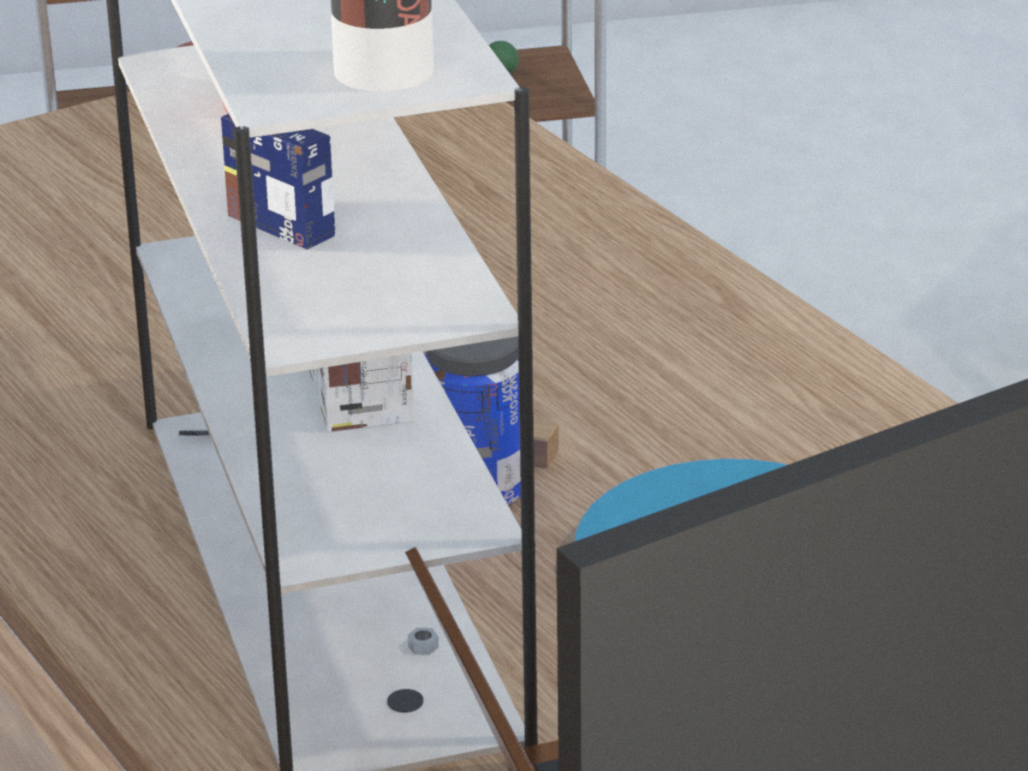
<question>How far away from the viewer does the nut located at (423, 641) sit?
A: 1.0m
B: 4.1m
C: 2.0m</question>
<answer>C: 2.0m</answer>
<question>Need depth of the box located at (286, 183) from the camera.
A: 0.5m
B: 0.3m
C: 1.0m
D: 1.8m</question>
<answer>D: 1.8m</answer>
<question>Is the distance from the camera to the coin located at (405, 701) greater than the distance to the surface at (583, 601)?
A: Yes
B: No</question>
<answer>A: Yes</answer>
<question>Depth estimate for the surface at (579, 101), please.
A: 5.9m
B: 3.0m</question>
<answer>B: 3.0m</answer>
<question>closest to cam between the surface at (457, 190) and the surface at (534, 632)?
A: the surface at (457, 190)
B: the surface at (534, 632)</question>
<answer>B: the surface at (534, 632)</answer>
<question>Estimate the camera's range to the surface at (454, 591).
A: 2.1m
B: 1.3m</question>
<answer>A: 2.1m</answer>
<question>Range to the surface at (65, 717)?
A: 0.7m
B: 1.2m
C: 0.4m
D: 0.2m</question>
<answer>B: 1.2m</answer>
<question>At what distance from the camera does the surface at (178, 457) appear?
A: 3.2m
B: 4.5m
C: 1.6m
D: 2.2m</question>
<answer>D: 2.2m</answer>
